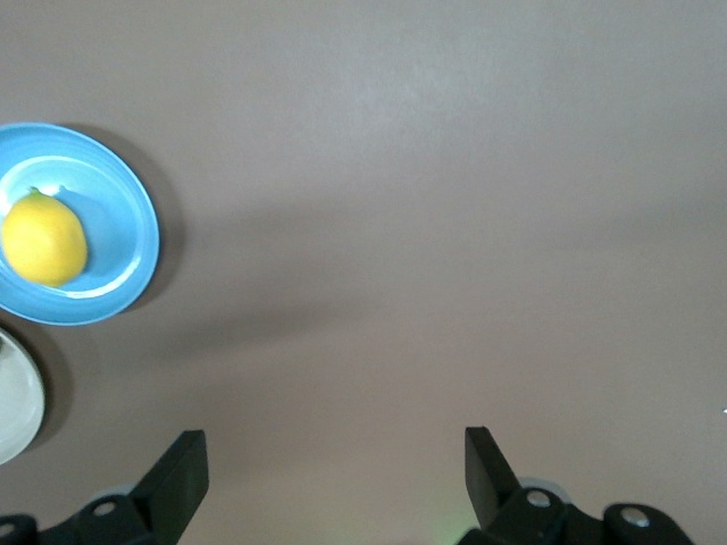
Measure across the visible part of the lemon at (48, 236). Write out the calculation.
True size ≈ 7.0 cm
Opposite edges: (15, 270), (73, 212)
Size in pixels = sqrt((73 - 15)^2 + (270 - 212)^2) = 82 px
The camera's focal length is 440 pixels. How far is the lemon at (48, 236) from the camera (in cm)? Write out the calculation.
Depth = focal length * true size / size in pixels = 440 * 7.0 / 82 = 37.6 cm
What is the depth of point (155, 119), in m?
0.426
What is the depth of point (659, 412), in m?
0.574
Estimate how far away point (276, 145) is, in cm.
44.2
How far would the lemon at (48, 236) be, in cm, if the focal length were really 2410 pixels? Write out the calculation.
Depth = focal length * true size / size in pixels = 2410 * 7.0 / 82 = 205.7 cm
